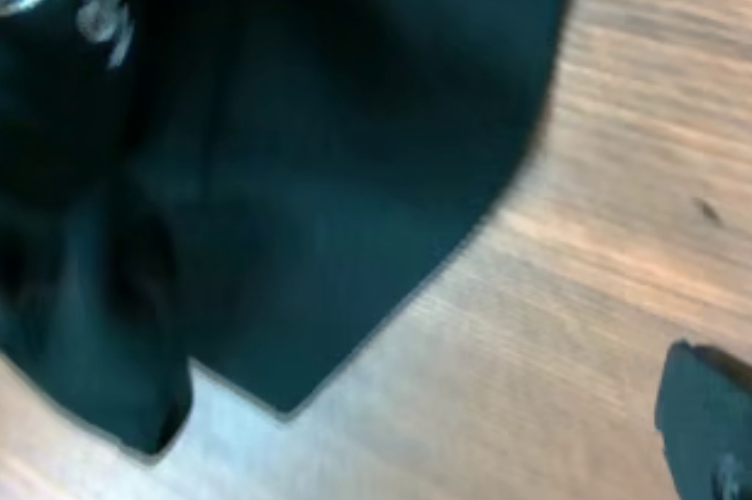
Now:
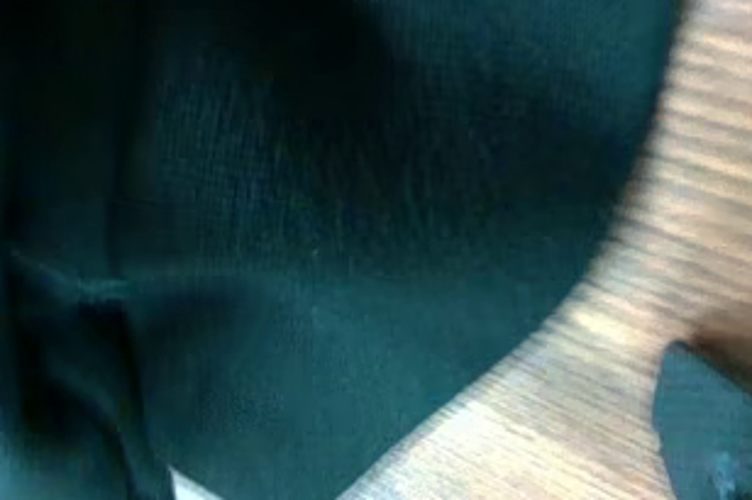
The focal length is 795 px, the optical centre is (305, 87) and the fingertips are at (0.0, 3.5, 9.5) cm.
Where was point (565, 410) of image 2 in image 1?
[497, 286]
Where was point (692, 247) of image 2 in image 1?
[573, 161]
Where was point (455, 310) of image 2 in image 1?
[425, 210]
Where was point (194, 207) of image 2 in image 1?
[265, 134]
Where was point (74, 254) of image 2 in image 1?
[174, 168]
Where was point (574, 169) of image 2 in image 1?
[506, 109]
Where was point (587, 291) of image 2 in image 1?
[509, 192]
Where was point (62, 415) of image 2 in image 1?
[133, 303]
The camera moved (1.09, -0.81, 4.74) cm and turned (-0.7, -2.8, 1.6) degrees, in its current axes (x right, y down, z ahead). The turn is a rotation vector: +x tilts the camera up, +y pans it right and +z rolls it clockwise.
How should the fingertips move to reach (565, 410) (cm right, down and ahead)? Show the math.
Same point in image 1: (497, 286)
Lens distortion: small
With the camera's turn undone = (497, 286) rotated by (0.7, 2.8, -1.6) degrees = (543, 272)
Disparity in y = 272 − 410 = -138 px
Pixels from centre = 272 − 87 = 185 px
Depth = (focal length × move down − pixels from centre × move ahead) / disparity = (795 × (-0.81) − 185 × 4.74) / (-138) = (-643.95 − 876.9) / (-138) = -1520.85 / (-138) = 11.0 cm
Right of the camera = (x − centre x) × depth / focal length = (565 − 305) × 11.0 / 795 = 3.6 cm
Down from the camera = (y − centre y) × depth / focal length = (410 − 87) × 11.0 / 795 = 4.5 cm
From the fingertips = (right, down, depth) − fingertips = (3.6, 4.5, 11.0) − (0.0, 3.5, 9.5) = (3.6, 1.0, 1.5) cm
Would the fingertips close on that exact spot? maybe
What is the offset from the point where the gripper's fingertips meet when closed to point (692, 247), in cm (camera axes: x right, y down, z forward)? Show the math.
Same point in image 1: (573, 161)
Lens distortion: small
With the camera's turn undone = (573, 161) rotated by (0.7, 2.8, -1.6) degrees = (619, 144)
Disparity in y = 144 − 247 = -103 px
Pixels from centre = 144 − 87 = 57 px
Depth = (focal length × move down − pixels from centre × move ahead) / disparity = (795 × (-0.81) − 57 × 4.74) / (-103) = (-643.95 − 270.18) / (-103) = -914.13 / (-103) = 8.9 cm
Right of the camera = (x − centre x) × depth / focal length = (692 − 305) × 8.9 / 795 = 4.3 cm
Down from the camera = (y − centre y) × depth / focal length = (247 − 87) × 8.9 / 795 = 1.8 cm
From the fingertips = (right, down, depth) − fingertips = (4.3, 1.8, 8.9) − (0.0, 3.5, 9.5) = (4.3, -1.7, -0.6) cm
Would the fingertips close on that exact spot? maybe
